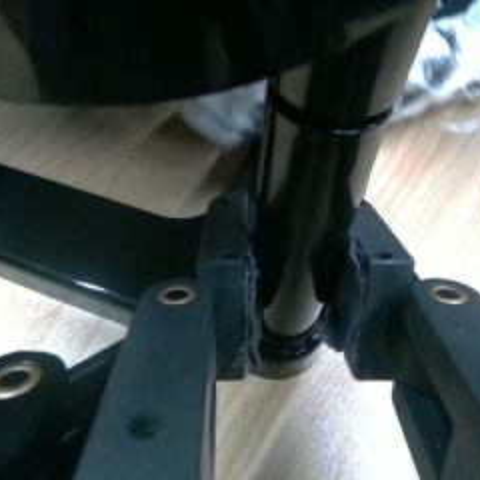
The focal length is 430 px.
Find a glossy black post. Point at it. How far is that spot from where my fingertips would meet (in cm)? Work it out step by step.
Where the fingertips would meet: pixel (295, 265), depth ≈ 11.2 cm
Glossy black post: pixel (335, 95), depth ≈ 5.7 cm
Ahead = object depth − fingertip depth = 5.7 − 11.2 = -5.5 cm
Right of the fingertips ≈ 0.0 cm
Down from the fingertips ≈ -2.6 cm
Total distance = √(ahead² + right² + down²) = √((-5.5)² + 0.0² + (-2.6)²) = 6.1 cm
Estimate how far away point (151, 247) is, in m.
0.110
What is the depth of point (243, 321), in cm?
8.1
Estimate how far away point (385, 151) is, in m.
0.158
